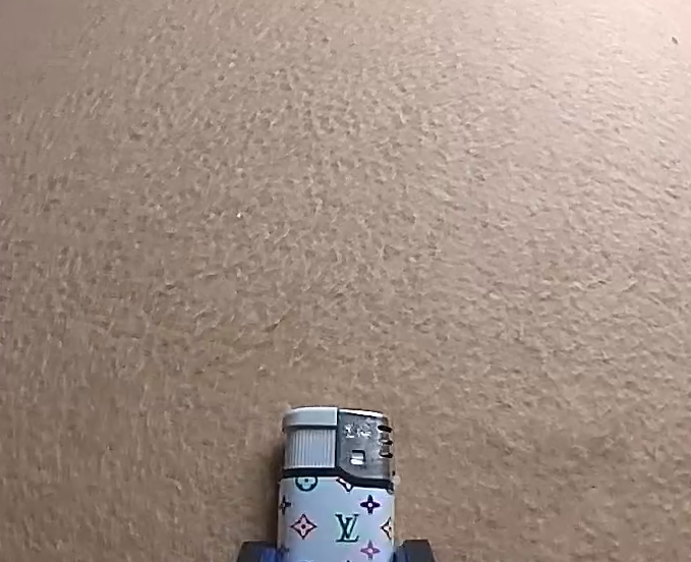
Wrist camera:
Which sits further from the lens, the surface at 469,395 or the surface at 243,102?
The surface at 243,102.
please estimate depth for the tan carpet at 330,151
178 mm.
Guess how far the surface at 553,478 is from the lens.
128 mm.
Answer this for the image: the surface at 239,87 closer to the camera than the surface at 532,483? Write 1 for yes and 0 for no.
0
